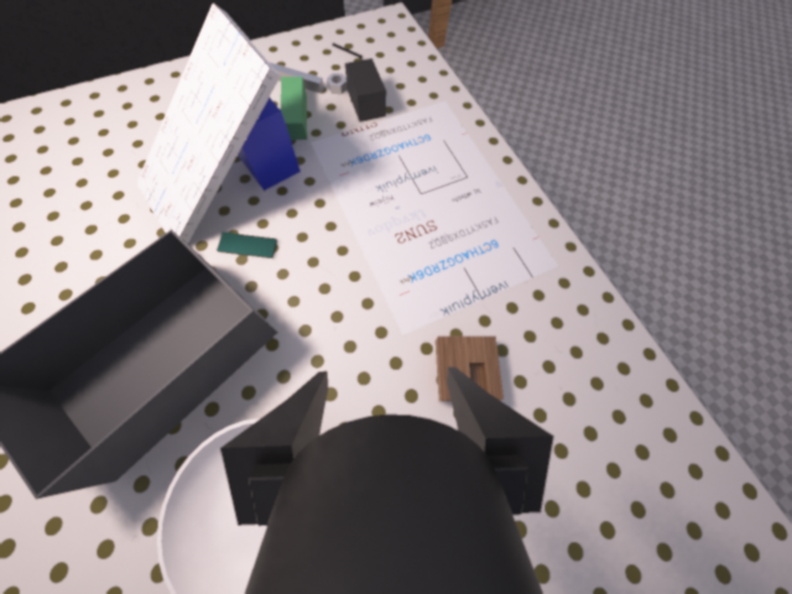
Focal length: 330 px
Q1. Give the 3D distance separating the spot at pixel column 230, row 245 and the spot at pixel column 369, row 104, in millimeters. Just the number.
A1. 263

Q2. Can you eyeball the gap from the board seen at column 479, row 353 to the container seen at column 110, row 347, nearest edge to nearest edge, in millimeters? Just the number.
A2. 171

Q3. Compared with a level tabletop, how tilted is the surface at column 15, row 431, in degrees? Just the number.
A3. 90

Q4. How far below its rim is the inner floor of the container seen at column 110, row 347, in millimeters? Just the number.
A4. 75

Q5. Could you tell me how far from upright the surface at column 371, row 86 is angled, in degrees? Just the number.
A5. 89

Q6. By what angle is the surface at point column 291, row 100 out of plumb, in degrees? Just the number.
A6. 90

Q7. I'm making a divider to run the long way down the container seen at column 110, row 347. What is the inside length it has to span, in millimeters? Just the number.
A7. 190

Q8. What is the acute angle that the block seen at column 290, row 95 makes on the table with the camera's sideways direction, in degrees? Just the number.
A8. 84

